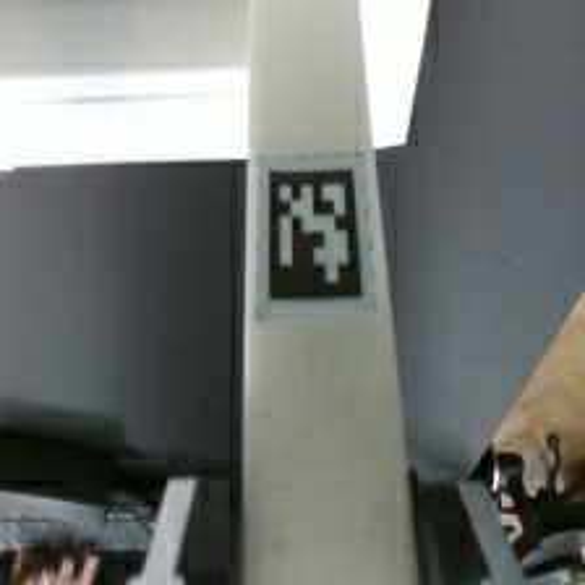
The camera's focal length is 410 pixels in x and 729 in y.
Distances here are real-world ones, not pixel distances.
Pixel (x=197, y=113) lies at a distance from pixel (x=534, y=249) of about 22 centimeters.
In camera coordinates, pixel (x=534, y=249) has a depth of 27 centimeters.
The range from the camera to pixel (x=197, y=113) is 17 centimeters.
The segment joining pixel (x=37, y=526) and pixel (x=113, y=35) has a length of 48 centimeters.
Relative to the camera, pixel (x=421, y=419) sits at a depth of 40 centimeters.
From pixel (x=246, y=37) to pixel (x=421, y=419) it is 31 centimeters.
